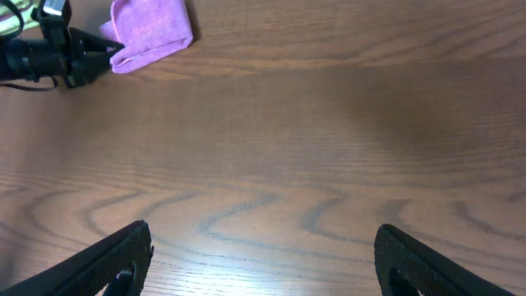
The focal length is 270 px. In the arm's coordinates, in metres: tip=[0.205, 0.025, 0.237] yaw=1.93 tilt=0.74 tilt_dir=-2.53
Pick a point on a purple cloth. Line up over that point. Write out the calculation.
Purple cloth: pixel (149, 25)
Where the gripper would land: (306, 231)
Offset right in the image: about -0.238 m
Offset up in the image: about 0.315 m
Image right, in the arm's axes = (cos(yaw), sin(yaw)) = (cos(1.93), sin(1.93)) = (-0.352, 0.936)
Image up, in the arm's axes = (-sin(yaw), cos(yaw)) = (-0.936, -0.352)
Move = offset right * image right + offset up * image up = -0.238 * (-0.352, 0.936) + 0.315 * (-0.936, -0.352) = (-0.211, -0.334) m
New position = tip + move = (0.205, 0.025) + (-0.211, -0.334) = (-0.006, -0.309) m
Distance to move = sqrt((-0.211)^2 + (-0.334)^2) = 0.395 m
Already lined up (within 0.02 m)? 0.395 >= 0.02, so no
